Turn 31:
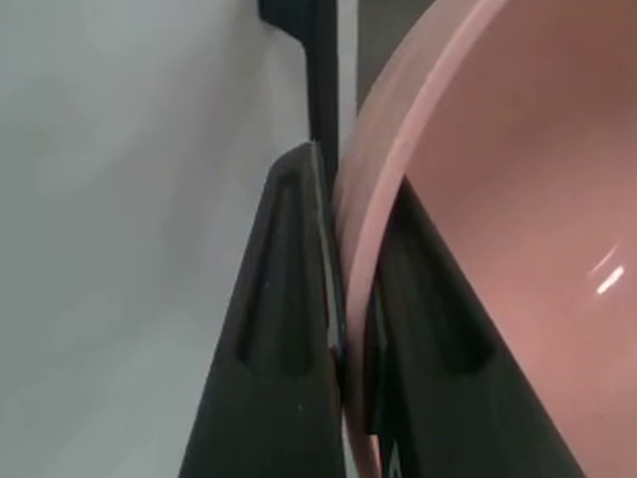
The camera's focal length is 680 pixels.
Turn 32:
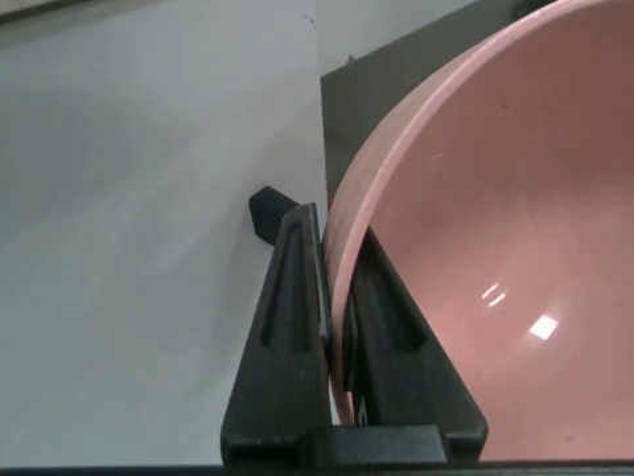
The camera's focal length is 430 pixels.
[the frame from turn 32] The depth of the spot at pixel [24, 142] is 0.082 meters.
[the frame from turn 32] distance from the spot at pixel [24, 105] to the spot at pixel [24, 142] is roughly 0.007 meters
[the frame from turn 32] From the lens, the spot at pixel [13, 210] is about 0.087 meters away.
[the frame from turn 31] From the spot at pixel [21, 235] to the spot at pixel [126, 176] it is 0.030 meters.
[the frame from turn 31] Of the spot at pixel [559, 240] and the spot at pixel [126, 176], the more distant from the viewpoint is the spot at pixel [126, 176].
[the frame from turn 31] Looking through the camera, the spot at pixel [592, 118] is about 0.131 meters away.
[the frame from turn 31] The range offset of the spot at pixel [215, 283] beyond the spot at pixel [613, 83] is 0.108 meters.
